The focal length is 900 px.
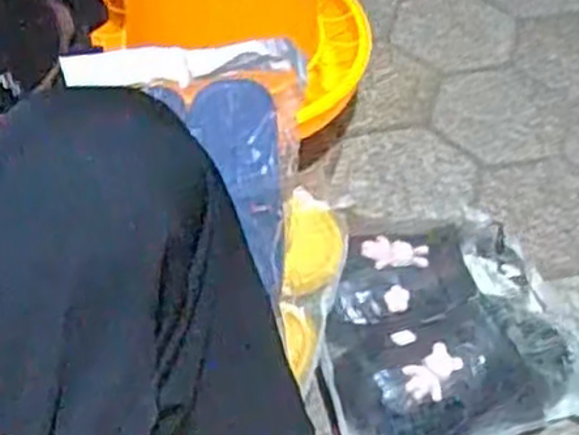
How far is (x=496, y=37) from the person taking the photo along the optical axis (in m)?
1.279

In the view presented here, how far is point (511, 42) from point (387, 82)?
203 mm

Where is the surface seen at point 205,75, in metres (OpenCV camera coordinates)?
(-0.075, -0.127, 0.809)

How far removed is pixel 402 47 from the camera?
1.251 m

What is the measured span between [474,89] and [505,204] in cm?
19.8

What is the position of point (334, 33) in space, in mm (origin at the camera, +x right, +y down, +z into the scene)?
(54, -222, 1098)

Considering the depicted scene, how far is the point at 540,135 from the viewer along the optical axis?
1149 millimetres

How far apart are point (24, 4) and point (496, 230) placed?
526mm

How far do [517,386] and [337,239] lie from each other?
203 mm

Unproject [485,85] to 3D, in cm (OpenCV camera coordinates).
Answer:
(26.1, -17.5, 120.8)

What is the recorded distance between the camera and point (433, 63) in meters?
1.236

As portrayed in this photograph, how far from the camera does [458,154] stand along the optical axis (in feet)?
3.693

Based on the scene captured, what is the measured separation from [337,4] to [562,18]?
0.383 m

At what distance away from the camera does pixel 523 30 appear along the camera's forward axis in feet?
4.229

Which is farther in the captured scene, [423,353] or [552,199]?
[552,199]

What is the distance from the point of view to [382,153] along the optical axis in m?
1.129

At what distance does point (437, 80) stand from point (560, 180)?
0.223 meters

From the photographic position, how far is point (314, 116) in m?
0.995

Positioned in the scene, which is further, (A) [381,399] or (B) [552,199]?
(B) [552,199]

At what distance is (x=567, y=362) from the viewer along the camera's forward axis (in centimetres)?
87.0
